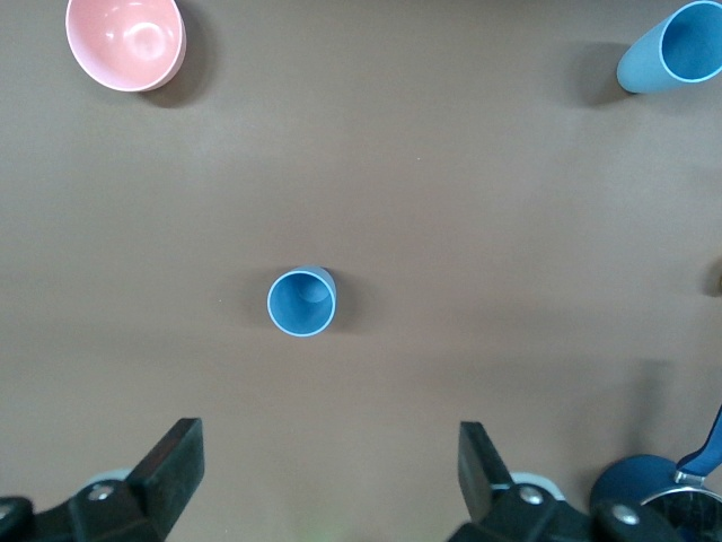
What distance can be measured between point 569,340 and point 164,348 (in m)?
0.583

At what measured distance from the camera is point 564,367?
62.6 cm

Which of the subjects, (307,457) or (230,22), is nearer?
(230,22)

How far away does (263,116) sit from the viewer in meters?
0.569

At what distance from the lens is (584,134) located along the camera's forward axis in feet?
1.853

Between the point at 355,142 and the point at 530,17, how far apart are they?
26.6 centimetres

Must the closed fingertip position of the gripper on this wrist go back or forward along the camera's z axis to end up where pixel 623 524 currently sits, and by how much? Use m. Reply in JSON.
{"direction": "back", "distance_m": 0.072}

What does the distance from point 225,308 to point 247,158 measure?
0.694 ft

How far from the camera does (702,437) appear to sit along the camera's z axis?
64.2cm

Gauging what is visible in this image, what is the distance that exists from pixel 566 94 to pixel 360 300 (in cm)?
38.2

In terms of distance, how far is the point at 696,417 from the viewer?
0.636m

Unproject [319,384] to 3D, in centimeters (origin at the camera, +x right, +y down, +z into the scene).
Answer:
(-6.4, 16.3, 63.9)

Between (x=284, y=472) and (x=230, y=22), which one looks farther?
(x=284, y=472)

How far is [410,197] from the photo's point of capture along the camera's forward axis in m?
0.585

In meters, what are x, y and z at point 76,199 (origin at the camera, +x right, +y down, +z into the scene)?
(-0.396, -0.101, 0.595)

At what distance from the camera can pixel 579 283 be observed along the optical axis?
1.975ft

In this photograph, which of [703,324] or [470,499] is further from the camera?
[703,324]

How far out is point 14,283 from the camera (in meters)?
0.620

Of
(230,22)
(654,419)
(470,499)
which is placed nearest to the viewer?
(470,499)

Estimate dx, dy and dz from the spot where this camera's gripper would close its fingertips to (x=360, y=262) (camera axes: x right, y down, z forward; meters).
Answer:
(0.006, -0.074, 0.440)

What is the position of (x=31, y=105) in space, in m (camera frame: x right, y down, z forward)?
(-0.441, -0.221, 0.573)

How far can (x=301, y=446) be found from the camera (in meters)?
0.659

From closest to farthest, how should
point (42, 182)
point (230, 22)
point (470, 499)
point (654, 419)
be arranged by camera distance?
point (470, 499), point (230, 22), point (42, 182), point (654, 419)

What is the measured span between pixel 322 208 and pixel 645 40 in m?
0.428

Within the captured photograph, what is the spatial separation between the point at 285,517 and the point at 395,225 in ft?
1.604

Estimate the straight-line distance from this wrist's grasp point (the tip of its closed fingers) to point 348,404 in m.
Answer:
0.499

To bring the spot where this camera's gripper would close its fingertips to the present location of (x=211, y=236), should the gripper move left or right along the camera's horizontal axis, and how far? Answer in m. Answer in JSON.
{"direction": "left", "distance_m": 0.199}
